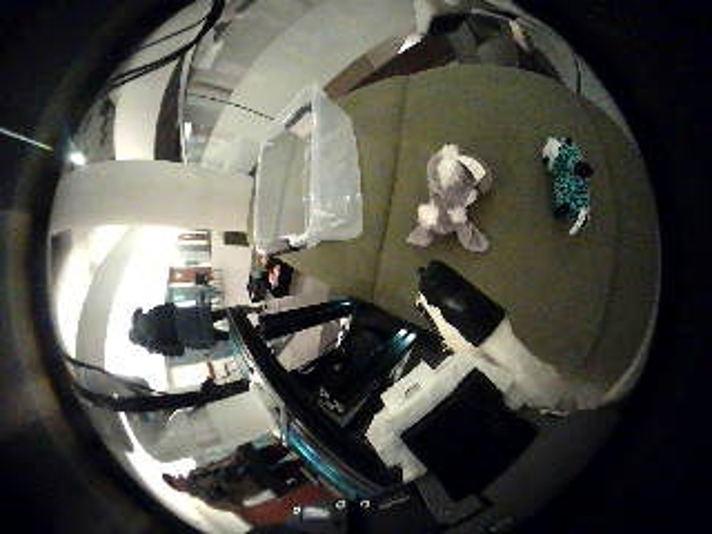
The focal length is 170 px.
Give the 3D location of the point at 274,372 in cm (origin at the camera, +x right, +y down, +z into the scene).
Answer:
(-14.7, 20.3, 25.9)

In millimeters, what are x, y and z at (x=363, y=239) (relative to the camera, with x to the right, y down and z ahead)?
(26, -65, 449)

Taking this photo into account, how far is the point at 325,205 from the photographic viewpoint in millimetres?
308

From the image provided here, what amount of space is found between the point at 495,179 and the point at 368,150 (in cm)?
34.2

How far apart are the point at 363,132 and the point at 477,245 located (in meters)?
0.457

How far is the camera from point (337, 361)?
0.594 metres

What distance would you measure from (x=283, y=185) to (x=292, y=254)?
27.8 cm

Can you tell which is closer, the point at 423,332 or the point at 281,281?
the point at 423,332

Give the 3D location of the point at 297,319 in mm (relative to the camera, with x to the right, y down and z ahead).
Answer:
(-148, 146, 413)

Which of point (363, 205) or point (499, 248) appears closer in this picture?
point (499, 248)

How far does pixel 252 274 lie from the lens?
189.8 cm

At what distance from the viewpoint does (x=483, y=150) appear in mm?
245

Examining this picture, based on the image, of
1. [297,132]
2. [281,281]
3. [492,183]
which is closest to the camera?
[492,183]

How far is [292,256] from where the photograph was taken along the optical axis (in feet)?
2.224

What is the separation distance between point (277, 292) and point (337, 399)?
4.997 feet

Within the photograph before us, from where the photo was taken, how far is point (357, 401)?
24.1cm

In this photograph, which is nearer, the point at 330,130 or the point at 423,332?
the point at 330,130

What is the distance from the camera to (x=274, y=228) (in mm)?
513

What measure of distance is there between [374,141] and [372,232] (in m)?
0.272

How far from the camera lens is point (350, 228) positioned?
0.389 metres

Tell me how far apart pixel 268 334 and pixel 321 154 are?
0.411 m

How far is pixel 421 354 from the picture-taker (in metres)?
0.447

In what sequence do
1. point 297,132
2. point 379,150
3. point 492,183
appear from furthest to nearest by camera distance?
point 297,132 > point 379,150 > point 492,183
